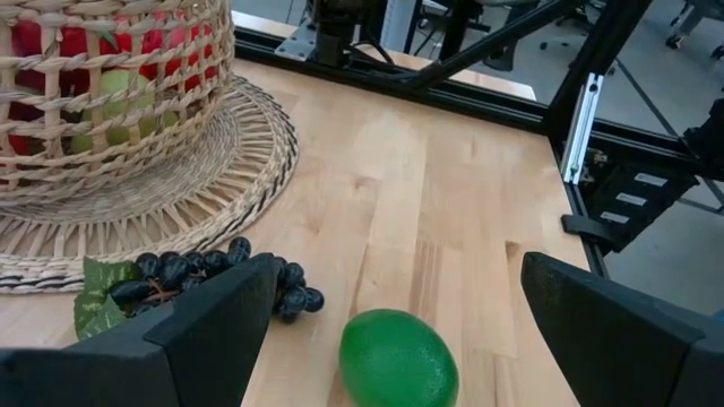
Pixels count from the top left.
The green leaf at (109, 317): lateral and vertical shift needed to align the TCP? Use a full sentence.
=> For the TCP to aim directly at the green leaf at (109, 317), the required in-plane correction is 159 mm left and 77 mm down.
Is the basket at (117, 66) less than 400 mm away from the gripper tips or not?
=> yes
Relative to the gripper's current aim, how far over and up or down is the large green lime-like fruit at (398, 369)? Use a full sentence.
=> The gripper is lined up with the large green lime-like fruit at (398, 369) once it moves 9 mm right and 106 mm down.
Estimate how much forward motion is left before the fingertips draw level with the large green lime-like fruit at (398, 369). Use a full sentence.
=> To be level with the large green lime-like fruit at (398, 369), the gripper must still advance 72 mm.
Looking down the gripper's axis, how far ahead of the tips is the green leaf at (109, 317)? Use a full sentence.
=> Along where the gripper points, the separation between its tips and the green leaf at (109, 317) is 79 mm.
